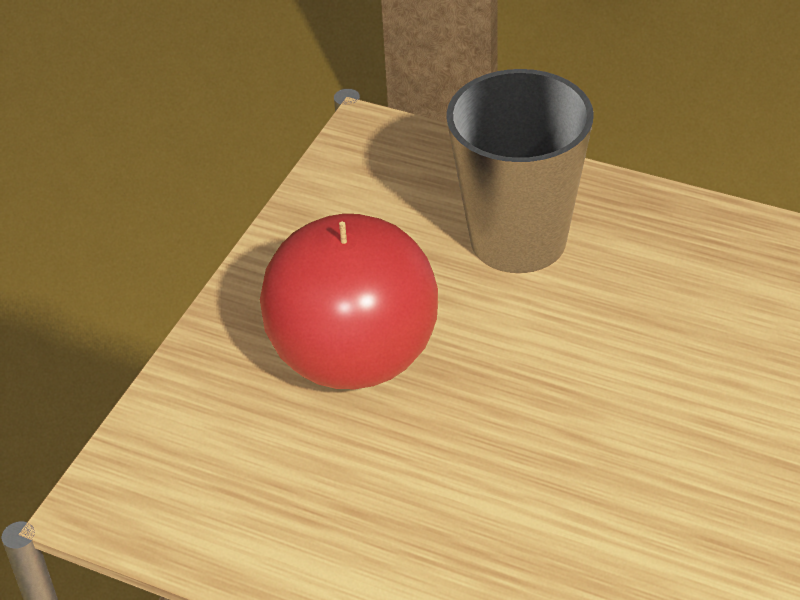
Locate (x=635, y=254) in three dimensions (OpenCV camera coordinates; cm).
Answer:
(11.1, -2.1, 77.6)

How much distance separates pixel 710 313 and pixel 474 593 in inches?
7.31

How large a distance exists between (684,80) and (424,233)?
2.07 metres

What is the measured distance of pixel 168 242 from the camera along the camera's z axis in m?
2.55

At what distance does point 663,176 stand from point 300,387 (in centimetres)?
195.4

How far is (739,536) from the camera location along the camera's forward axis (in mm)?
660

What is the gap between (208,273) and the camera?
250.1cm

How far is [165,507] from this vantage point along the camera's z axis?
683mm

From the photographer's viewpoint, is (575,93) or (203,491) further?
(575,93)

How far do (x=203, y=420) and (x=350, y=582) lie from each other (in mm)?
109

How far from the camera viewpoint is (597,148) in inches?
104.94

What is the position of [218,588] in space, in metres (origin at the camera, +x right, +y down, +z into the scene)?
(-0.072, 0.114, 0.654)

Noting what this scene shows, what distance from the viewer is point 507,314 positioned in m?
0.75

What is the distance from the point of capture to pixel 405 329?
68.6 cm

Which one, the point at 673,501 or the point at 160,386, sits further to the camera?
the point at 160,386

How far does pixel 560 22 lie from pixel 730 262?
86.39 inches

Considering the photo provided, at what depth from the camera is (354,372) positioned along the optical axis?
68.9 centimetres

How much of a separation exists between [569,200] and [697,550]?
0.17 metres

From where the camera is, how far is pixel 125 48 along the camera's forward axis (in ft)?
9.55

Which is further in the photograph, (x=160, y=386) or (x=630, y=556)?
(x=160, y=386)

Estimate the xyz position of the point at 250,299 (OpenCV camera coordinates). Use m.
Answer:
(-0.070, 0.000, 0.766)
